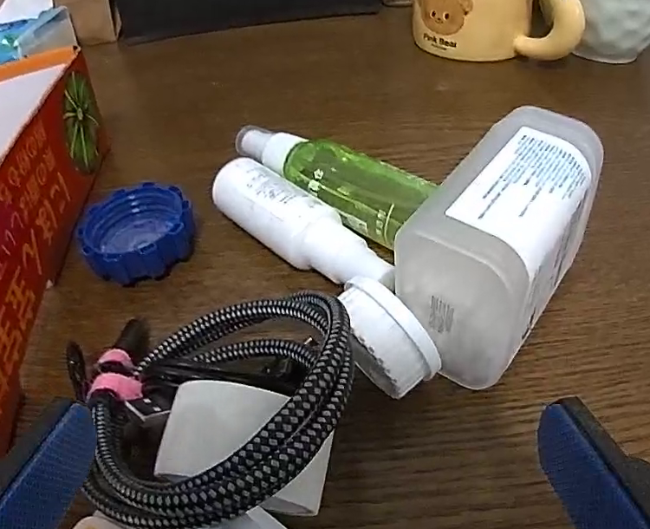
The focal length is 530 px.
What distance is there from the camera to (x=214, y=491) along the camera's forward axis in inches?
4.27

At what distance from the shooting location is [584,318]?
0.622 ft

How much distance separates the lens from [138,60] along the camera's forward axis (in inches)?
17.23

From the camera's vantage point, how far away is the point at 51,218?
0.231 metres

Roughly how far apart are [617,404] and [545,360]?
0.032 m

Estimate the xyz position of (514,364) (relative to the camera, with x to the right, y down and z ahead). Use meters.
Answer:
(0.067, 0.036, 0.180)

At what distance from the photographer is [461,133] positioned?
29.2 centimetres

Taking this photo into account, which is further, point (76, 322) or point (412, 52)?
point (412, 52)

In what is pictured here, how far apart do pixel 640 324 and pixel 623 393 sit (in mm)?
35

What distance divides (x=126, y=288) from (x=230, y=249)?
50mm

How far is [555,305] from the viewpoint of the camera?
0.196m

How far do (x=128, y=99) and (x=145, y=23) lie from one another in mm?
140

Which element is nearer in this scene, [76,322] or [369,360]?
[369,360]

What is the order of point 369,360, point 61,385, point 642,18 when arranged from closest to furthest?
point 369,360
point 61,385
point 642,18

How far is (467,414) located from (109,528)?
11.5 centimetres

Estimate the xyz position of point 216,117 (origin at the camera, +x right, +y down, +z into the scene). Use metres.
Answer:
(-0.071, -0.095, 0.332)

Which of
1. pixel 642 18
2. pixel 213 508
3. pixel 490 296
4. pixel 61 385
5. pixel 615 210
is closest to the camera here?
pixel 213 508

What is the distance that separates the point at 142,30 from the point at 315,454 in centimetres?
47.4

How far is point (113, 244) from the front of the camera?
23.1 centimetres

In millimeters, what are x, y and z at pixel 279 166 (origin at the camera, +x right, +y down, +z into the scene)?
(-21, -45, 243)

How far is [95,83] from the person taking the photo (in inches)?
16.06

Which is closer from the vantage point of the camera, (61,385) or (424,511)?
(424,511)

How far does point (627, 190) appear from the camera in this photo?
0.800 ft
